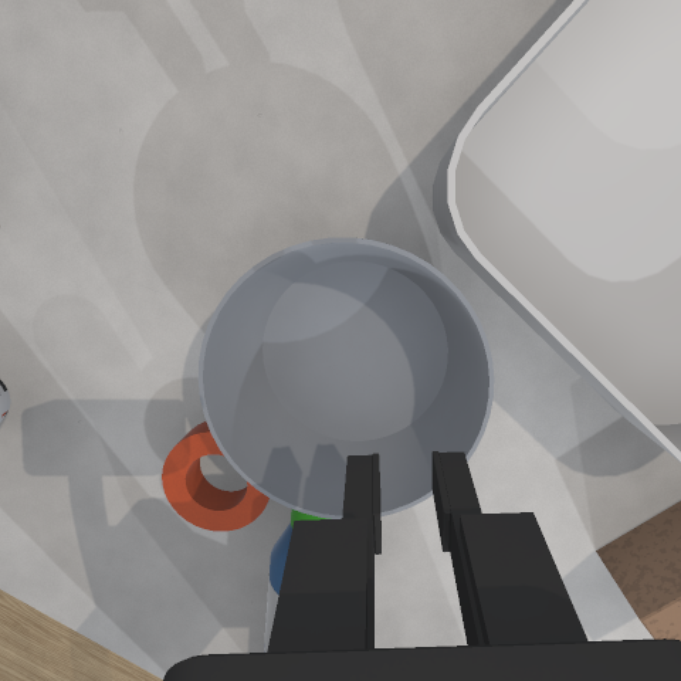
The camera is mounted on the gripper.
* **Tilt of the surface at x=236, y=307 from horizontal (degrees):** 84
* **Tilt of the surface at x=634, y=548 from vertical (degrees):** 0
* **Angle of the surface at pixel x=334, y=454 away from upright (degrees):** 19
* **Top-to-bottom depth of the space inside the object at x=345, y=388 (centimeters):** 5.3
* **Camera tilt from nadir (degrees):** 14
